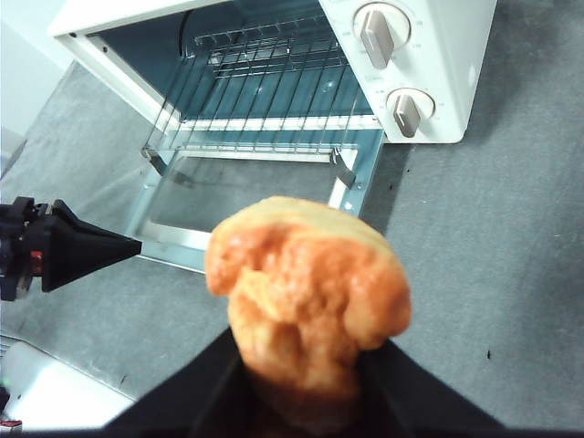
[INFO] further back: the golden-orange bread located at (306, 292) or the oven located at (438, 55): oven
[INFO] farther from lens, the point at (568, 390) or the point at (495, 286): point at (495, 286)
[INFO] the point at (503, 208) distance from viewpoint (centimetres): 32.8
